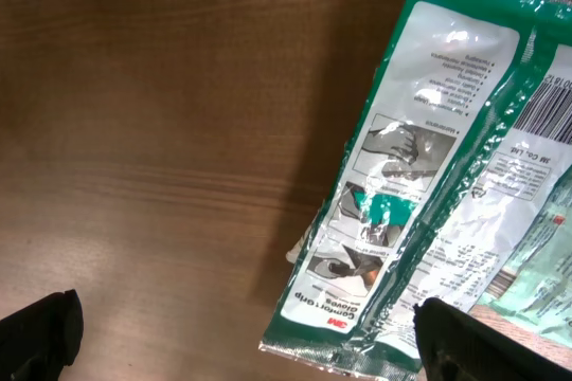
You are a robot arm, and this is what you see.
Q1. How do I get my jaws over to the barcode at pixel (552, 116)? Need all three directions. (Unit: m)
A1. right by 0.181 m, up by 0.027 m and forward by 0.129 m

